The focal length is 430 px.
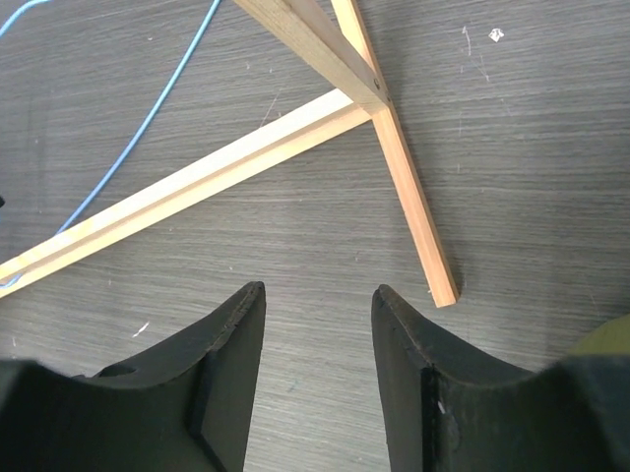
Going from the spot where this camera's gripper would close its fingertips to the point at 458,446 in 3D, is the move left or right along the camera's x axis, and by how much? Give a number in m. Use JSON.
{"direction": "right", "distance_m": 0.019}

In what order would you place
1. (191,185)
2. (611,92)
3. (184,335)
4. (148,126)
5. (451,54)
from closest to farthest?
(184,335) < (611,92) < (451,54) < (191,185) < (148,126)

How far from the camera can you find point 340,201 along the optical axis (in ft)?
0.98

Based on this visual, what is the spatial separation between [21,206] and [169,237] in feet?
0.68

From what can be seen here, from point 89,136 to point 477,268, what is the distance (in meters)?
0.37

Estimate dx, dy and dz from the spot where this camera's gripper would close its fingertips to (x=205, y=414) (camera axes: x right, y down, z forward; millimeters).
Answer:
(-19, 11, -76)

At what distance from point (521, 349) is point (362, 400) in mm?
109

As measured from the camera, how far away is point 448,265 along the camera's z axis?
260 mm

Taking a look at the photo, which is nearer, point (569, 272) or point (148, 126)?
point (569, 272)

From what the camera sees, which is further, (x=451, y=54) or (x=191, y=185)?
(x=191, y=185)

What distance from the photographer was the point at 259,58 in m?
0.33

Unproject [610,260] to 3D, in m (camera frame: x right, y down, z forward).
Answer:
(0.165, 0.013, 0.231)

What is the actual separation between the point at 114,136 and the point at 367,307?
11.04 inches

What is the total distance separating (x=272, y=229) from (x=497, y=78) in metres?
0.18

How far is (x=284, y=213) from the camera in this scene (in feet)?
1.04

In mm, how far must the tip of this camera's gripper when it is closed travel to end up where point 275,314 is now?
179

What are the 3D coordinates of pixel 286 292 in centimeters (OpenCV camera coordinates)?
(-2.1, 4.2, 31.7)

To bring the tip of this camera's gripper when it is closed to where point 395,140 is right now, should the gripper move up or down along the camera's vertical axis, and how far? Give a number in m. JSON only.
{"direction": "up", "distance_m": 0.080}

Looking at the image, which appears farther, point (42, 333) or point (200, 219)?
point (42, 333)

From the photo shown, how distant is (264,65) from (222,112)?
0.05m

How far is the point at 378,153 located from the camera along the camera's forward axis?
0.945 ft

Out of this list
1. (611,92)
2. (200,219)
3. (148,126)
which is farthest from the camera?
(148,126)

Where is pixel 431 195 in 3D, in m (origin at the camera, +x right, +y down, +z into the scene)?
(0.075, -0.026, 0.273)

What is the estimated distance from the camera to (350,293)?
0.29 m

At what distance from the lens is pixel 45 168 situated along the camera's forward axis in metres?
0.43

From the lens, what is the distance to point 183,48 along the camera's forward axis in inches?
14.19

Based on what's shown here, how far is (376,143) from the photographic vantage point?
11.36 inches
